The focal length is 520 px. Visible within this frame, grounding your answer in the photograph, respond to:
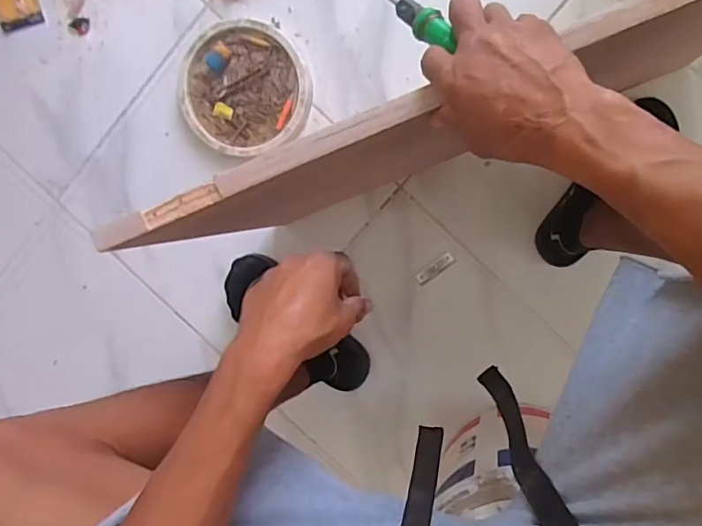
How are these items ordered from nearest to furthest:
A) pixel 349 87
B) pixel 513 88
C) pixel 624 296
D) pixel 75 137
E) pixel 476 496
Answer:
pixel 513 88 → pixel 624 296 → pixel 476 496 → pixel 349 87 → pixel 75 137

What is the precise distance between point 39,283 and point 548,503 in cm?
85.2

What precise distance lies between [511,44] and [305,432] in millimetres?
657

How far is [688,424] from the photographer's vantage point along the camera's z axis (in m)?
0.294

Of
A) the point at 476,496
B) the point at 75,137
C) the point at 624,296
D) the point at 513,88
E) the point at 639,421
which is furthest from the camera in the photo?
the point at 75,137

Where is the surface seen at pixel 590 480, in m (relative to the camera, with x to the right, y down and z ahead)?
(0.170, 0.154, 0.342)

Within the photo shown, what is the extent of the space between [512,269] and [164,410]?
48.3 centimetres

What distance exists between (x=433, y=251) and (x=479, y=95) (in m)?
0.475

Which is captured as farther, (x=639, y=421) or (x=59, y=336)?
(x=59, y=336)

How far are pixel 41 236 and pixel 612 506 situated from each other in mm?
896

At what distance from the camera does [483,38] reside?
11.91 inches

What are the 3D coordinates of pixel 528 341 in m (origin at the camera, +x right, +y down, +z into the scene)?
(0.264, 0.115, 0.730)

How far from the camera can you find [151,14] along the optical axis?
2.757 feet

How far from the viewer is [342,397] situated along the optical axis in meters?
0.795

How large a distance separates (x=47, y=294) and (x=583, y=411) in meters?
0.855

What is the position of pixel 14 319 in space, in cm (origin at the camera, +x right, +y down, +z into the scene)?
(-51.9, 9.1, 92.3)

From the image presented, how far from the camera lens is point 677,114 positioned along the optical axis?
63.5 centimetres

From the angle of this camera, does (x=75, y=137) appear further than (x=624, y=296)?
Yes

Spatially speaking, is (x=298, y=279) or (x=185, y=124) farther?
(x=185, y=124)

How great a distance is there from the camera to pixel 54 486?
384 mm

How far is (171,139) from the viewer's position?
863 mm

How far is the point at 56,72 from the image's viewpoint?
88.1 cm

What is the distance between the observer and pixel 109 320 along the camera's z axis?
3.113ft
